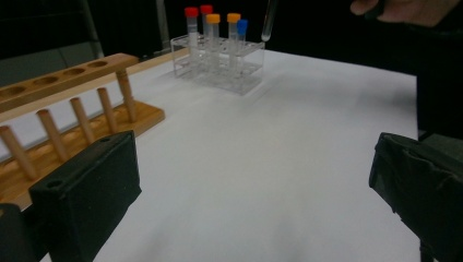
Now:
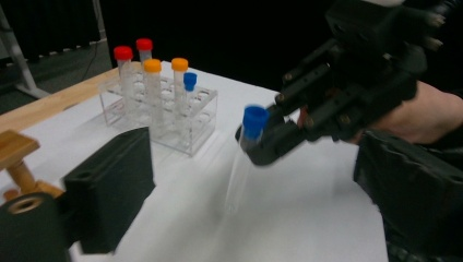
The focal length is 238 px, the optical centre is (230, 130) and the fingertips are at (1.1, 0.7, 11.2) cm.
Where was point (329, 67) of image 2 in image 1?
out of view
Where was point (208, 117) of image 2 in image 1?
[255, 67]
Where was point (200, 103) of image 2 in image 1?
[250, 48]
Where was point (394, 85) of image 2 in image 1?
out of view
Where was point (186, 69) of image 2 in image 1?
[238, 20]
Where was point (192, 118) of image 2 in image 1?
[243, 59]
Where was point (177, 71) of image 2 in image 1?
[231, 22]
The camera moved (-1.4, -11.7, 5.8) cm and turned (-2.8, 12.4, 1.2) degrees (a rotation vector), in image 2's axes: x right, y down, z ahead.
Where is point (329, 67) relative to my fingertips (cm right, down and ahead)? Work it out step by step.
In image 1: out of view, so can't triangulate
Depth ≈ 19.2 cm
Right of the camera = (x - centre x) · depth / focal length = (329 - 230) · 19.2 / 238 = 8.0 cm
Down from the camera = (y - centre y) · depth / focal length = (67 - 130) · 19.2 / 238 = -5.1 cm
From the fingertips = (right, down, depth) - fingertips = (8.0, -5.1, 19.2) - (1.1, 0.7, 11.2) = (6.9, -5.8, 8.0) cm
Between the fingers? no
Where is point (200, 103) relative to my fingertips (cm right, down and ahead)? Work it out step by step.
In image 1: (250, 48)
Lens distortion: small
Without the rotation = (250, 48) rotated by (2.8, -12.4, -1.2) degrees = (196, 34)
Parallax in y = 34 - 103 = -69 px
Pixels from centre = 34 - 130 = -96 px
Depth = (focal length · move down - pixels from centre · move ahead) / parallax = (238 · (-11.7) - (-96) · 5.8) / (-69) = (-2784.6 - (-556.8)) / (-69) = -2227.8 / (-69) = 32.3 cm
Right of the camera ≈ -4.1 cm
Down from the camera ≈ -3.8 cm
From the fingertips = (right, down, depth) - fingertips = (-4.1, -3.8, 32.3) - (1.1, 0.7, 11.2) = (-5.2, -4.5, 21.1) cm
Between the fingers? no
